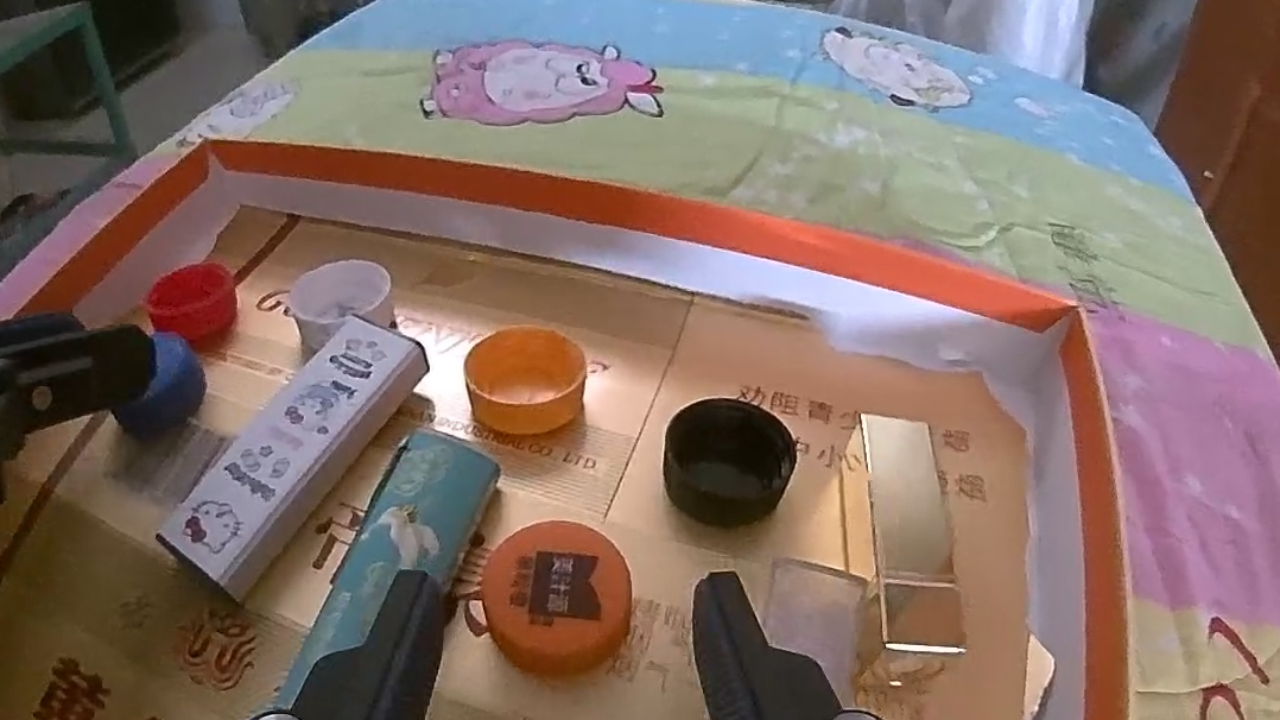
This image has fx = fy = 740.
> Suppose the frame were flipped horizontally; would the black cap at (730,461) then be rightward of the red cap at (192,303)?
No.
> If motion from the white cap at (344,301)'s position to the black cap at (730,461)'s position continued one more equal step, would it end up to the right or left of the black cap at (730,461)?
Right.
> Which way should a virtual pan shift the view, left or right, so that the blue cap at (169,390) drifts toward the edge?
Right.
